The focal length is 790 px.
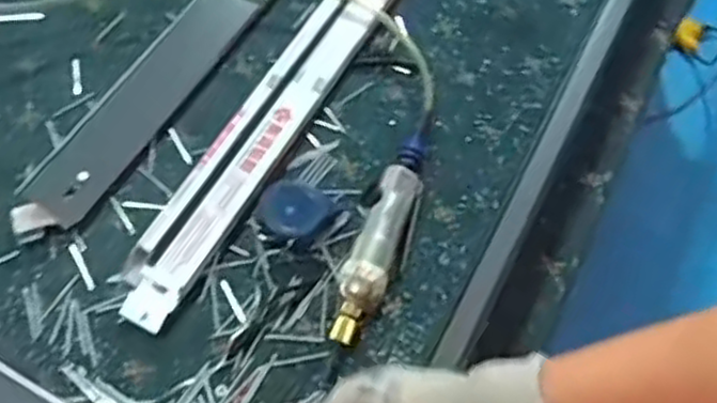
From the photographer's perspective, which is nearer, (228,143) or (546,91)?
(228,143)

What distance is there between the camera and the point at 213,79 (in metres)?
0.850

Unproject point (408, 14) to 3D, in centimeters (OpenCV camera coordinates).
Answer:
(5.7, -21.6, 90.6)

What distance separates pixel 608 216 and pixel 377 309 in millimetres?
1396

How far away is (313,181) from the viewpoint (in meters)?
0.792

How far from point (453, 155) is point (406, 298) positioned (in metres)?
0.170

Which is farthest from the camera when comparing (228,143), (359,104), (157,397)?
(359,104)

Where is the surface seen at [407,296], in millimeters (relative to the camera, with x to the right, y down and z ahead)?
(43, 86, 732)

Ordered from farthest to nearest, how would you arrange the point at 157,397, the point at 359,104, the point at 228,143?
the point at 359,104 → the point at 228,143 → the point at 157,397

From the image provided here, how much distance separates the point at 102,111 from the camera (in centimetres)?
76.9

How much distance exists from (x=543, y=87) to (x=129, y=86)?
0.443 metres

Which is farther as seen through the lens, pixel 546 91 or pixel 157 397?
pixel 546 91

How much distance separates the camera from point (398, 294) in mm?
729

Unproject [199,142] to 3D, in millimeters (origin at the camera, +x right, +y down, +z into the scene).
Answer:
(-167, -62, 809)

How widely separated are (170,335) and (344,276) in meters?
0.164

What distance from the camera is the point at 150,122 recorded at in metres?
0.796

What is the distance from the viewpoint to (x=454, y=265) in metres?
0.753

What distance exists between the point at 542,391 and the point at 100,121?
1.704ft

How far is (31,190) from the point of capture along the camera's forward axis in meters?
0.728

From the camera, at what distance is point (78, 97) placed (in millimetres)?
824

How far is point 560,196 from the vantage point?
2.583 feet

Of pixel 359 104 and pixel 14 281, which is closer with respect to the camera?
pixel 14 281

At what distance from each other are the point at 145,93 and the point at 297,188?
0.197 m
